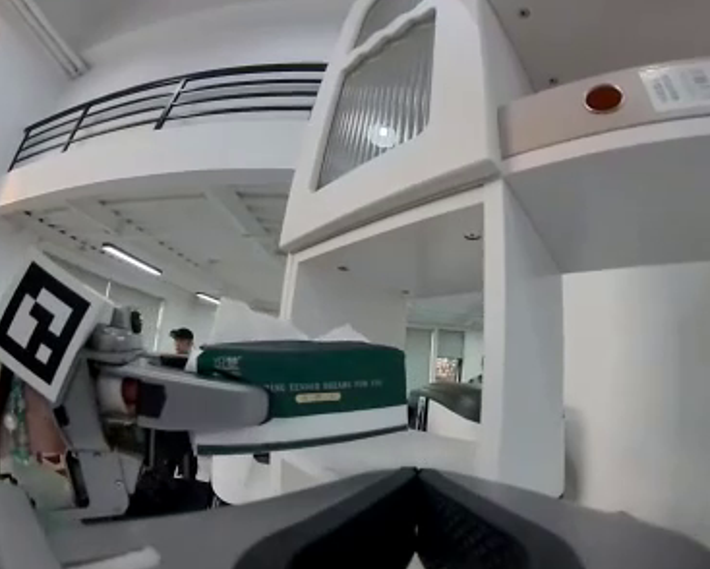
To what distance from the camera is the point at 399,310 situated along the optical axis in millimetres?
504

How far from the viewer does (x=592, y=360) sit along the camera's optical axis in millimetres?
813

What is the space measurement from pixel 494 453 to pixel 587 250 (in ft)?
0.835

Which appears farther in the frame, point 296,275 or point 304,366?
point 296,275

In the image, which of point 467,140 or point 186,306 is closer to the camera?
point 467,140

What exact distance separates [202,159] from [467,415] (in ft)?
7.930

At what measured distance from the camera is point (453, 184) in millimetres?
217

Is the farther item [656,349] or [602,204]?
[656,349]

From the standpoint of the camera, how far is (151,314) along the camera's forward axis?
5.300 metres

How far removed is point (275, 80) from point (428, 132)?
293.6 centimetres

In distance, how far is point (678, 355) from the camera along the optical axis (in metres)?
0.471

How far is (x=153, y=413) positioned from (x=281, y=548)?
0.448ft

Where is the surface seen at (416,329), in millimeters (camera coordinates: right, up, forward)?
(1239, -912, 5747)

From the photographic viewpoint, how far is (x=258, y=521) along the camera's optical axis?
62 mm

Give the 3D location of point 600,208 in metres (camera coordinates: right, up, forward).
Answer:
(0.198, 0.072, 0.188)

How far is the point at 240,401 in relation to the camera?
0.162 m

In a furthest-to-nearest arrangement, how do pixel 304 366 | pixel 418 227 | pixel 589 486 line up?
pixel 589 486 → pixel 418 227 → pixel 304 366

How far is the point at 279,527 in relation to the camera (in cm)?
6.0

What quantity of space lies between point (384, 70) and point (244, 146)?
205.4 centimetres

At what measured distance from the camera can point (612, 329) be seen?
2.446ft

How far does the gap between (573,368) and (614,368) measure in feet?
0.716

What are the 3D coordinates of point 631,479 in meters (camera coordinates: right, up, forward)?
(0.815, -0.578, 0.506)

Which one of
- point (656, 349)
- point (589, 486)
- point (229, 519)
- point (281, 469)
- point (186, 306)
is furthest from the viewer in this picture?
point (186, 306)
